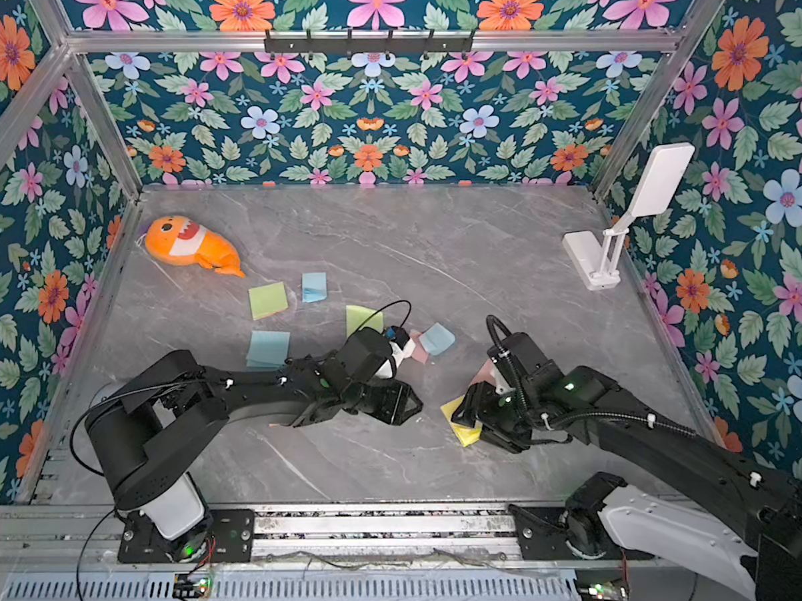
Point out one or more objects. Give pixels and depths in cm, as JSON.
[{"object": "orange clownfish plush toy", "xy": [175, 239], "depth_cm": 100.9}, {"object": "white phone stand", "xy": [599, 262], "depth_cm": 100.9}]
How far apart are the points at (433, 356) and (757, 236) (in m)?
0.577
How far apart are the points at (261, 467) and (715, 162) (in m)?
0.979
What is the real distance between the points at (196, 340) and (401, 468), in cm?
44.7
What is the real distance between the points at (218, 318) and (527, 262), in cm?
68.0
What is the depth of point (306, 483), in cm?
80.8
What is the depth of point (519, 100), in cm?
107.5
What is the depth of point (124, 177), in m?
1.213
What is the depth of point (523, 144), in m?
1.174
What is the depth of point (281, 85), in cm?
104.5
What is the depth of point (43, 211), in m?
0.924
